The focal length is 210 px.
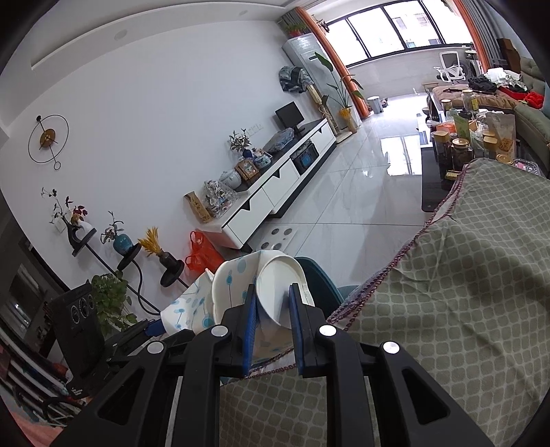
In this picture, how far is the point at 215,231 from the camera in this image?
1.547m

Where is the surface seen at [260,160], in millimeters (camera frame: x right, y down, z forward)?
(-102, -688, 1819)

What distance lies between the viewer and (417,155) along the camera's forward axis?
57.66 inches

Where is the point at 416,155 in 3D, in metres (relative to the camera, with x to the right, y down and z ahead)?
(1.312, -0.742, 1.485)

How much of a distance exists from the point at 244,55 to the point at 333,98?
54.18 inches

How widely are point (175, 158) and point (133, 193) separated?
0.443 meters

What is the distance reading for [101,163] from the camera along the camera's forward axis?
1084mm

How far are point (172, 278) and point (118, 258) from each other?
1.422 ft

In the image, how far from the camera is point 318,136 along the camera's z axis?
2.219 meters

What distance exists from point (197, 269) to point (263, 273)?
1.493 meters

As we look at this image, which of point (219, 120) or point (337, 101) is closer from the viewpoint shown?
point (219, 120)

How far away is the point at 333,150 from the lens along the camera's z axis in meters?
2.438

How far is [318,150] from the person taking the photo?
7.247ft

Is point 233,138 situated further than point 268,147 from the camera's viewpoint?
No

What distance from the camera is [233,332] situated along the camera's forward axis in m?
0.079

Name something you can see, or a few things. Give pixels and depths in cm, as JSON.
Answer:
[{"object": "green patterned cloth", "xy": [447, 292], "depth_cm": 11.9}]

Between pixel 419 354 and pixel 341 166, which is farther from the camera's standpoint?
pixel 341 166

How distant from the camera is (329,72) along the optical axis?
88.49 inches
